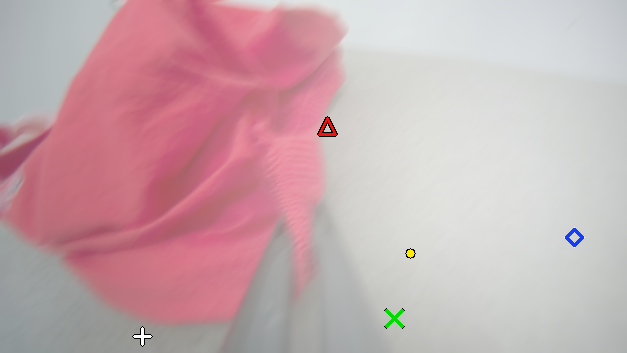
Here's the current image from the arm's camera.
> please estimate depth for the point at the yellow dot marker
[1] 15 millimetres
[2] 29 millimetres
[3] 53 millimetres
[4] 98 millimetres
[4] 98 millimetres
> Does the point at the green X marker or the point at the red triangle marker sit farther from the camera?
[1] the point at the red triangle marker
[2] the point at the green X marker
[1] the point at the red triangle marker
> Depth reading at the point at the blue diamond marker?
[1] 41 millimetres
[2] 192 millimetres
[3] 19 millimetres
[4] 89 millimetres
[4] 89 millimetres
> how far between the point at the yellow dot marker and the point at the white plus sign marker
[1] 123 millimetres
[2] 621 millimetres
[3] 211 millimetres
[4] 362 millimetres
[1] 123 millimetres
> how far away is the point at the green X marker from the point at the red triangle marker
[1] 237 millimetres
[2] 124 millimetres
[2] 124 millimetres
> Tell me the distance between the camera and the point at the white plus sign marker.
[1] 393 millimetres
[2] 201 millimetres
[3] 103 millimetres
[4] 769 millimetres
[3] 103 millimetres
